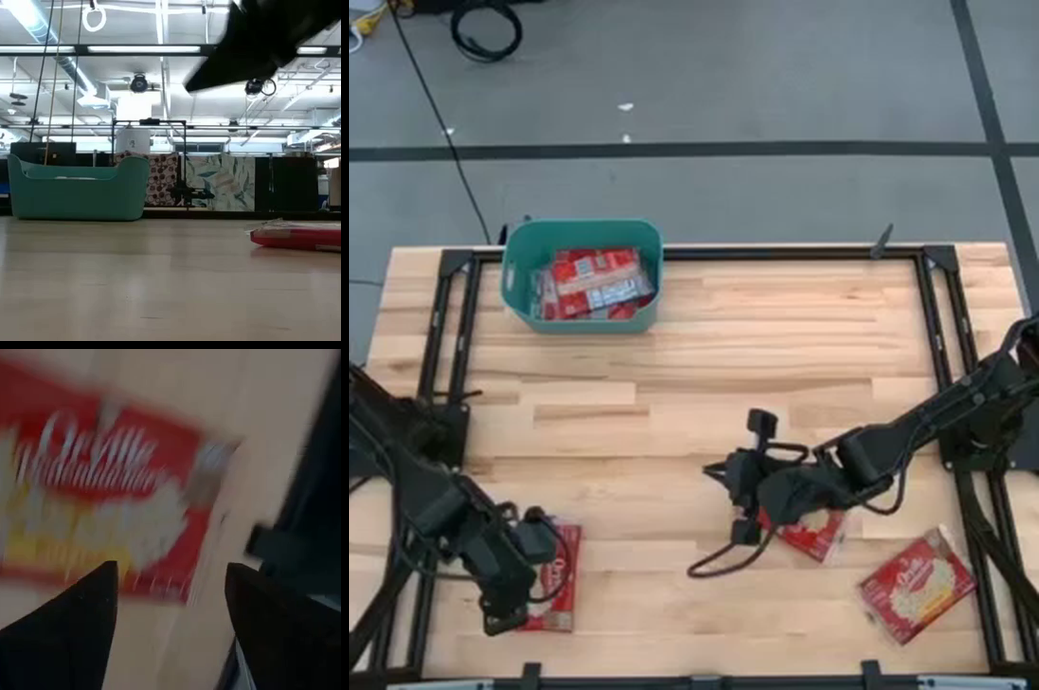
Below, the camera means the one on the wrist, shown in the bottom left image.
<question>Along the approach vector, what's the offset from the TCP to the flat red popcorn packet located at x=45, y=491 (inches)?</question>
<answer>about 2.2 in</answer>
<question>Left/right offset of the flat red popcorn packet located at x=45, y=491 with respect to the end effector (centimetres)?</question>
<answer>left by 6.2 cm</answer>
